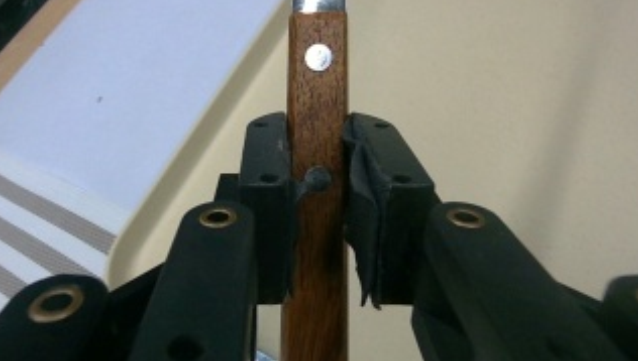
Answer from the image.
### Where along the depth axis is the surface at column 164, row 79, counting from the camera in cm?
28.9

### Distance of the surface at column 578, row 271 from the lens in cm?
16.4

### Camera-to-surface at column 501, row 97 range in cm?
20.9

### I need the actual distance from the surface at column 578, row 271 to the surface at column 586, row 59, not the on-screen one. [cm]
10.3

